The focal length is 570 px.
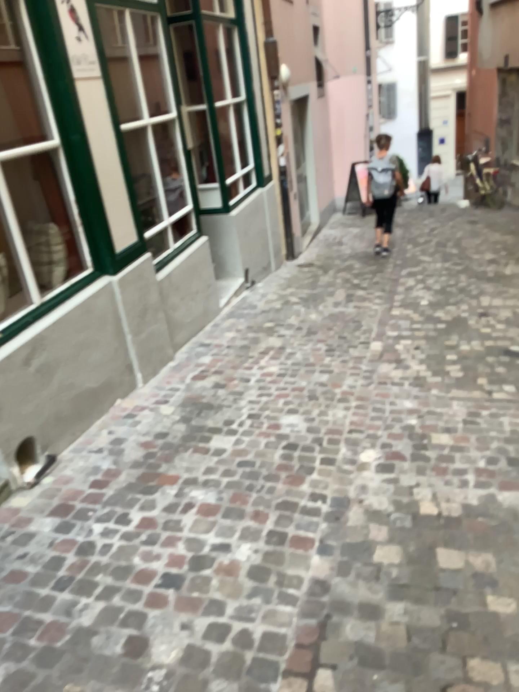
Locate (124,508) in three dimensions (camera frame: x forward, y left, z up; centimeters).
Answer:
(251, 59, -75)

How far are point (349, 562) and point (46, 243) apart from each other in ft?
7.19

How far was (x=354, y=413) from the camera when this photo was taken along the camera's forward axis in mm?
3244

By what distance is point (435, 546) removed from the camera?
7.03 feet

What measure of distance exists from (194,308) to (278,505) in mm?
2603

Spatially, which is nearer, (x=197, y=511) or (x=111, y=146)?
(x=197, y=511)

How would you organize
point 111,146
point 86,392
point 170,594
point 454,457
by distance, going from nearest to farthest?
point 170,594
point 454,457
point 86,392
point 111,146

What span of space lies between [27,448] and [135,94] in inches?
104

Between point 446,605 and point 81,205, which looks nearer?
point 446,605

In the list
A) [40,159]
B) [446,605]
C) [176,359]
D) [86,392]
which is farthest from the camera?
[176,359]

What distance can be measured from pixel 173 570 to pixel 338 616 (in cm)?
63

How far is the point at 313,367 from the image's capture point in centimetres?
392

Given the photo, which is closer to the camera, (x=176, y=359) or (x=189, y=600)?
(x=189, y=600)

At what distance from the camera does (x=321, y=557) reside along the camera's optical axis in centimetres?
215

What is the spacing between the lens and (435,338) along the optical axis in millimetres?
4281

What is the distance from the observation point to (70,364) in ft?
9.97

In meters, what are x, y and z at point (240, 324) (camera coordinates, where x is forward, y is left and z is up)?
(4.95, 0.15, 0.12)

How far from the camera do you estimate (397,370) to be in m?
3.77

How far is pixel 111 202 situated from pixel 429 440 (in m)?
2.29

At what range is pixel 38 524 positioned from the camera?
7.99 ft

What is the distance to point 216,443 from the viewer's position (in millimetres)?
3023

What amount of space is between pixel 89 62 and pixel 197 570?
2797mm

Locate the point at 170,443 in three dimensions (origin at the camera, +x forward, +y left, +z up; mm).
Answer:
(3051, 470, -561)
